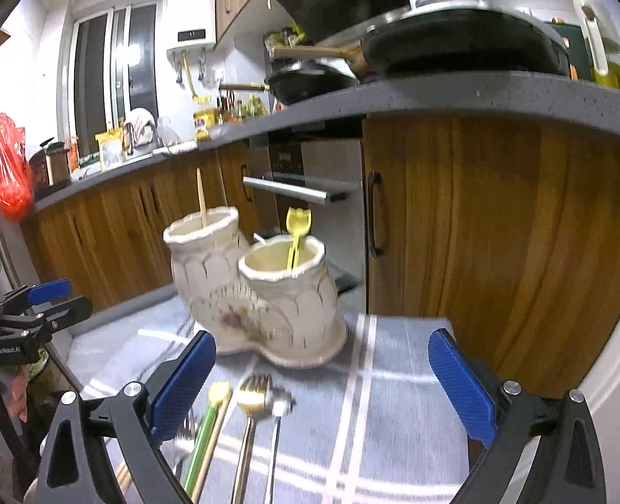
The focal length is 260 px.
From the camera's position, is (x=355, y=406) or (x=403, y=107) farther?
(x=403, y=107)

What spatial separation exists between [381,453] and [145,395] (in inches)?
7.41

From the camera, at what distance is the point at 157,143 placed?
1.412 m

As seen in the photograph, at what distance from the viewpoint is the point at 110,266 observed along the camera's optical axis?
1092mm

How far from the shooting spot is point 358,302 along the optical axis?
58.5cm

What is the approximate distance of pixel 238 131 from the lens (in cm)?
82.1

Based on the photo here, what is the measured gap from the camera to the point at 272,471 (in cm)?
15.7

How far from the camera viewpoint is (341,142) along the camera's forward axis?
457mm

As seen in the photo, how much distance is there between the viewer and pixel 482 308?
0.306 m

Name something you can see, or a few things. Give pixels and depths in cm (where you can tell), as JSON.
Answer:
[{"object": "cream ceramic holder", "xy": [253, 296], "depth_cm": 22.5}, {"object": "red bag", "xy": [9, 168]}, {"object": "grey striped cloth", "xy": [390, 408], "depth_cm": 20.1}, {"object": "yellow fork", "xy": [296, 232], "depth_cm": 26.6}, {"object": "wooden stick", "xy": [201, 198], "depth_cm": 28.5}, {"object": "gold fork", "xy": [249, 435], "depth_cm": 19.0}]

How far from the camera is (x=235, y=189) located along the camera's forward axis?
1331 millimetres

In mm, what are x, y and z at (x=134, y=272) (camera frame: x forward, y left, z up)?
(1182, 938, -102)

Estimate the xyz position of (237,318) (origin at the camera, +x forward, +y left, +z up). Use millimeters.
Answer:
(247, 72, -65)

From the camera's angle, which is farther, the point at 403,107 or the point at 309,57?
the point at 309,57

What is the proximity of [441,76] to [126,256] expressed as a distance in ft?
4.749

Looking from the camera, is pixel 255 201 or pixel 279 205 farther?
pixel 255 201

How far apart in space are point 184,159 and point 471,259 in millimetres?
1308

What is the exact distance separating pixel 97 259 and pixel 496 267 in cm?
153.9
